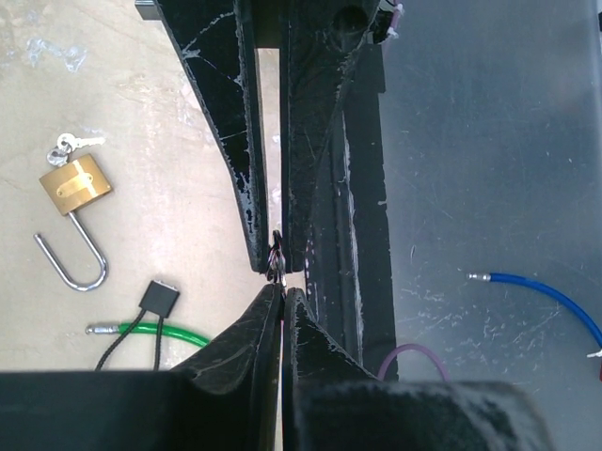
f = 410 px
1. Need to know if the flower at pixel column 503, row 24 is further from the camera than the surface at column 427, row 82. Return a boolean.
not found
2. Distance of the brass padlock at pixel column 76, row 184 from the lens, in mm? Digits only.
422
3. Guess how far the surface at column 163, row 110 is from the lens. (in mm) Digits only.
465
